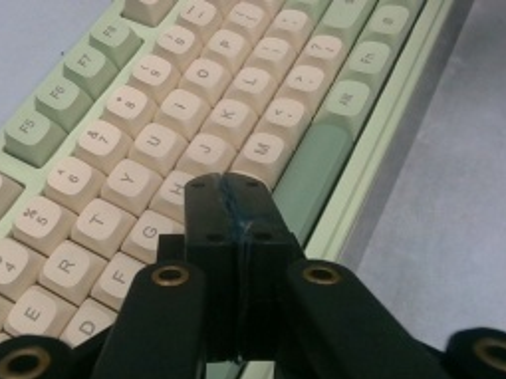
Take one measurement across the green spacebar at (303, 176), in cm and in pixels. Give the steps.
Actual size ≈ 1.7 cm
Edge pixels: (288, 168), (330, 190)
Size in pixels = √((330 - 288)² + (190 - 168)²) = 47 px
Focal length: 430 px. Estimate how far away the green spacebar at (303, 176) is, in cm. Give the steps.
Depth = focal length · actual size / size in pixels = 430 · 1.7 / 47 = 15.6 cm
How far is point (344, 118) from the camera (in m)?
0.162
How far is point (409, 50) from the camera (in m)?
0.182
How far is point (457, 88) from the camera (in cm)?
19.7
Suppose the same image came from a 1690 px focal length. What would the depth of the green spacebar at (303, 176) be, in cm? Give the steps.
Depth = focal length · actual size / size in pixels = 1690 · 1.7 / 47 = 61.1 cm
